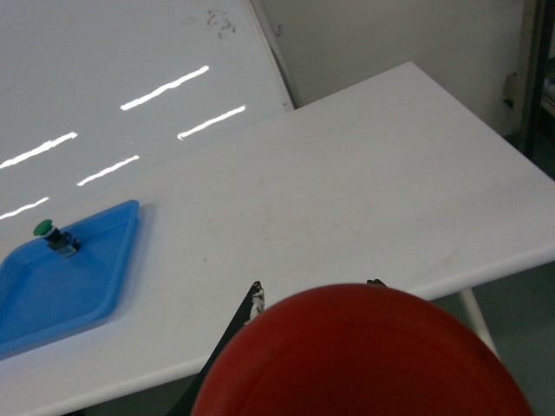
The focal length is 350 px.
measured depth of point column 277, row 243	489 mm
point column 421, row 230 vs point column 126, row 230 closest	point column 421, row 230
straight-line distance point column 70, row 350 to point column 277, row 243	333 mm
point column 163, row 366 distance from point column 310, row 214	272 mm
less depth (point column 70, row 350 vs point column 163, row 366)	point column 163, row 366
depth to point column 310, row 214	504 mm
camera-to-point column 474, row 270 distance	356 mm
